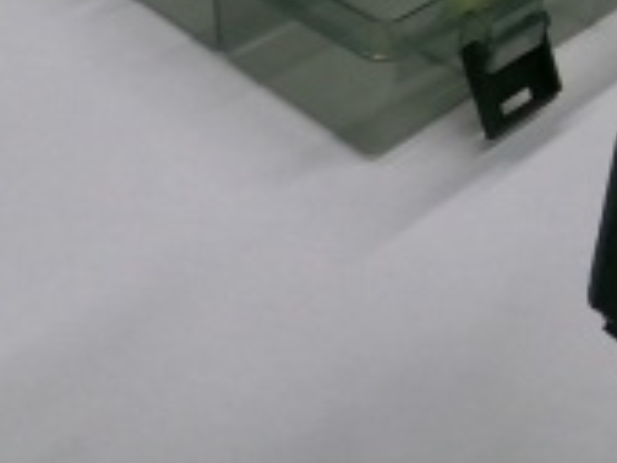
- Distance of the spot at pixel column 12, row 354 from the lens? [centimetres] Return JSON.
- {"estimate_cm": 16.3}
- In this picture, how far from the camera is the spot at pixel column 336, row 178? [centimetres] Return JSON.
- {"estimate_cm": 20.2}
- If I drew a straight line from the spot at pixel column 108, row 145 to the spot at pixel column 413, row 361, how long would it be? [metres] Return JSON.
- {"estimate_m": 0.099}
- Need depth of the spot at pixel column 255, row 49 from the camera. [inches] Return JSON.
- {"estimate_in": 8.7}
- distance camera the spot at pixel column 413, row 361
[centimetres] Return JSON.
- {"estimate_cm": 16.6}
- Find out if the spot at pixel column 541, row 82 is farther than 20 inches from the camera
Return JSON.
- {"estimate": false}
